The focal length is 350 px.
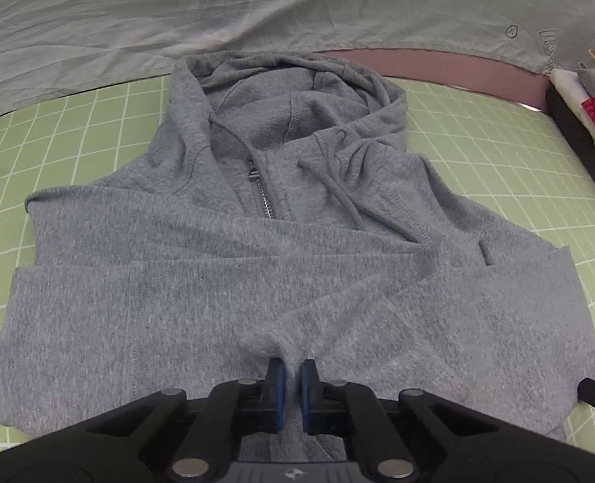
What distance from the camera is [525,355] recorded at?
184 millimetres

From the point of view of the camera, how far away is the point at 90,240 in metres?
0.181

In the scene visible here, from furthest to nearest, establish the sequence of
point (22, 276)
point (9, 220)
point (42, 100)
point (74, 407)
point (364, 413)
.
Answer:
point (42, 100), point (9, 220), point (22, 276), point (74, 407), point (364, 413)

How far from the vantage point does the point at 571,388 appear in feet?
0.592

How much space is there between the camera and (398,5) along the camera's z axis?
36.5cm

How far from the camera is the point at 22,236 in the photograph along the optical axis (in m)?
0.203

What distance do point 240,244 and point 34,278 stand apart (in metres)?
0.123

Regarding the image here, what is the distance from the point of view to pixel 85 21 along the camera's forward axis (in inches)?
10.92

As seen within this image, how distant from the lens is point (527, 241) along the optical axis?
0.874ft

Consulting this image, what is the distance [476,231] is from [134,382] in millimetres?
271

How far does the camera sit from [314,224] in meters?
0.220

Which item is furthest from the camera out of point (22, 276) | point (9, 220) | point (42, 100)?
point (42, 100)

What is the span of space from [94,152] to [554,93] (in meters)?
0.733

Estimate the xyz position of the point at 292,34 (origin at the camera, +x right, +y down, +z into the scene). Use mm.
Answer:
(-5, -248, 362)

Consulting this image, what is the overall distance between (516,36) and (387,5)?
0.850 feet

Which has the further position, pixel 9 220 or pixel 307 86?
pixel 307 86

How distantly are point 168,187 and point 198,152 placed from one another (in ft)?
0.097

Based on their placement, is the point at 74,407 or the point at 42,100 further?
the point at 42,100

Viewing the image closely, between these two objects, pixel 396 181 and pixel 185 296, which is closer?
pixel 185 296

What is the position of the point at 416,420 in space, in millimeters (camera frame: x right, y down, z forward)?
(30, 44, 75)

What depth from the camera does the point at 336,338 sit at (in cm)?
16.8

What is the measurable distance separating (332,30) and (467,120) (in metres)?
0.205

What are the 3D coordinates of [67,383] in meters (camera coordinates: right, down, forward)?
(-0.113, 0.066, 0.132)
